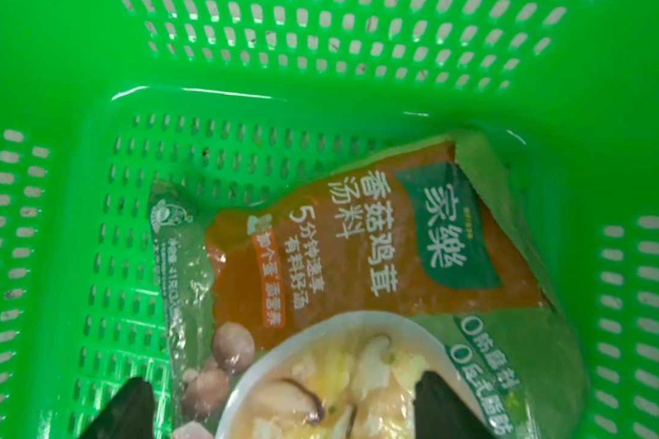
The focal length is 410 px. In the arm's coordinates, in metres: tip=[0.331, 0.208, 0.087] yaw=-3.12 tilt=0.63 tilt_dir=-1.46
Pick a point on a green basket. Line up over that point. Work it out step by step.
Green basket: pixel (23, 11)
Going straight down, the gripper lands at: (289, 345)
Error right in the image ≈ -0.078 m
Error up in the image ≈ 0.096 m
Image right, in the arm's axes = (cos(yaw), sin(yaw)) = (cos(-3.12), sin(-3.12)) = (-1.000, -0.022)
Image up, in the arm's axes = (-sin(yaw), cos(yaw)) = (0.022, -1.000)
Move = error right × image right + error up × image up = -0.078 × (-1.000, -0.022) + 0.096 × (0.022, -1.000) = (0.080, -0.094) m
New position = tip + move = (0.331, 0.208) + (0.080, -0.094) = (0.411, 0.114) m
Length of the move = √(0.080² + (-0.094)²) = 0.123 m
Lined up before moving (within 0.02 m)? 0.123 ≥ 0.02, so no
